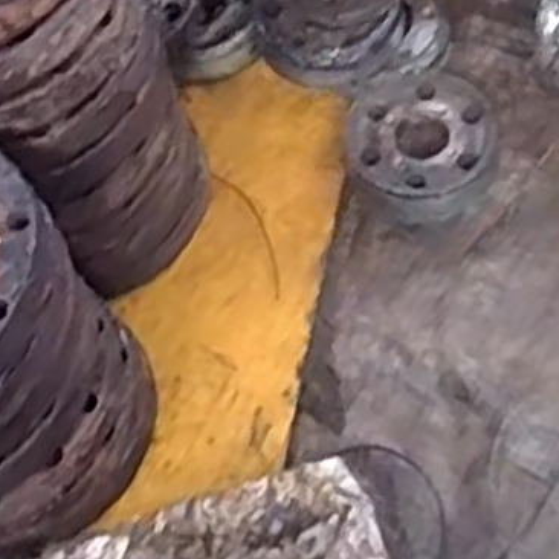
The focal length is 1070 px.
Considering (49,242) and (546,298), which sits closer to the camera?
(49,242)

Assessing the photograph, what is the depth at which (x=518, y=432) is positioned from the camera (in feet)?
2.521

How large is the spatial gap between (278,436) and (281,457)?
0.054 feet

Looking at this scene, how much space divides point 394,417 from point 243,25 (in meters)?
0.373

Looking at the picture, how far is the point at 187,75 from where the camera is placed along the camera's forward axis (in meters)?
0.938

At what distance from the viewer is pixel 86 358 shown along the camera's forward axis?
699mm

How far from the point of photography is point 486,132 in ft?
2.784

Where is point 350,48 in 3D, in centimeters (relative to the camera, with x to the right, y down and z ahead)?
(5.8, -18.9, 86.0)

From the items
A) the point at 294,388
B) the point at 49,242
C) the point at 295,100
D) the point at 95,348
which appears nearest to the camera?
the point at 49,242

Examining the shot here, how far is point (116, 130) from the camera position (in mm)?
726

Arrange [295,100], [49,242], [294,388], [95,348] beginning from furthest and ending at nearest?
1. [295,100]
2. [294,388]
3. [95,348]
4. [49,242]

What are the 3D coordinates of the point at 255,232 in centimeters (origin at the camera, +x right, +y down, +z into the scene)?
(-1.9, -3.9, 88.3)

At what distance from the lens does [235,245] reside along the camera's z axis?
2.897 ft

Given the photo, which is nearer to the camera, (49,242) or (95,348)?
(49,242)

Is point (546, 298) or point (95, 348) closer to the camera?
point (95, 348)

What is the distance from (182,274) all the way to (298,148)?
148mm

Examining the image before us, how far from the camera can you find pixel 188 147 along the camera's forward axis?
2.749ft

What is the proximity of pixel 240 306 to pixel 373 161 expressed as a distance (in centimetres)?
15.9

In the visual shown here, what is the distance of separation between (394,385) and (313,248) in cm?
13.1

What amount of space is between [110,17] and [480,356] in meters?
0.366

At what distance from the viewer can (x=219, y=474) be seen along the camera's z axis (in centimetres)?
78.7

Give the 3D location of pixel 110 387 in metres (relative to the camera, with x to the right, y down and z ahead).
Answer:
(-0.113, 0.072, 0.728)

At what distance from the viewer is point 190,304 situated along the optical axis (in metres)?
0.867
